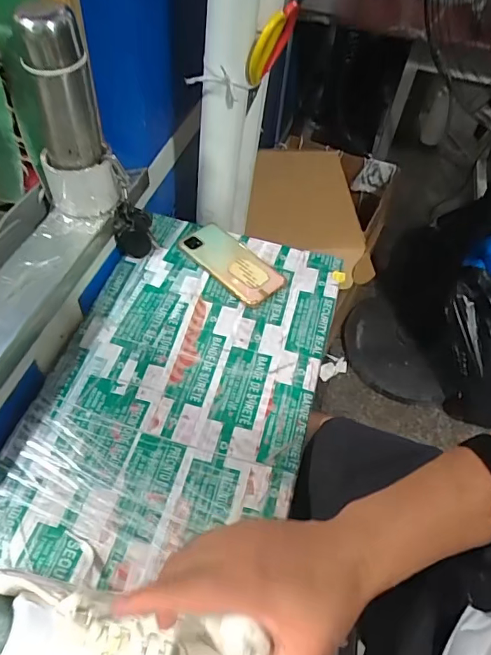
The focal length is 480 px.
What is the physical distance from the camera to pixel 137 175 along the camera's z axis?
699 mm

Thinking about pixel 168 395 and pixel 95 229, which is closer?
pixel 168 395

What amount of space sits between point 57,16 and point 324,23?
125.9cm

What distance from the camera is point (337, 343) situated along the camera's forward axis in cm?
158.0

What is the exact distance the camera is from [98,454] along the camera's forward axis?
1.750ft

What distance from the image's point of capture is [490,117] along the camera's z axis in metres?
1.901

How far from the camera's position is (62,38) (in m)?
0.504

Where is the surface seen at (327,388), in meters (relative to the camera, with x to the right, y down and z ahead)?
(0.243, 0.178, 1.420)

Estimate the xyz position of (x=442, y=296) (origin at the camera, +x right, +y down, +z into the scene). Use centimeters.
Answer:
(58.6, -9.2, 143.5)

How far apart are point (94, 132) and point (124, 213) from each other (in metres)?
0.116

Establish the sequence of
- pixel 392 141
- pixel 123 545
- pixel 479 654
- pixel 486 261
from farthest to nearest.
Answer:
pixel 392 141 > pixel 486 261 > pixel 123 545 > pixel 479 654

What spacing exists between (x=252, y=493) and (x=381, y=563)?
20.8cm

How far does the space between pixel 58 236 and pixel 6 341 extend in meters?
0.170

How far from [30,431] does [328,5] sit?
1465 mm

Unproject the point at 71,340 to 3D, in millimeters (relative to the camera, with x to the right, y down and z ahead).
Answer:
(-223, 17, 619)

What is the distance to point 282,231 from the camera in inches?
56.07

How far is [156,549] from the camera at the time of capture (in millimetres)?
477

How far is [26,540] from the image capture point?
1.560ft

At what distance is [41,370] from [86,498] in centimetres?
17.3

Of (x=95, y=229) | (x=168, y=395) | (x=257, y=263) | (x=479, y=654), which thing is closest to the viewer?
(x=479, y=654)

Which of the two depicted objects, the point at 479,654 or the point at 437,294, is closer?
the point at 479,654

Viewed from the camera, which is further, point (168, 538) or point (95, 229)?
point (95, 229)

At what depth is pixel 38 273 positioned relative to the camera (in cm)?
56.9
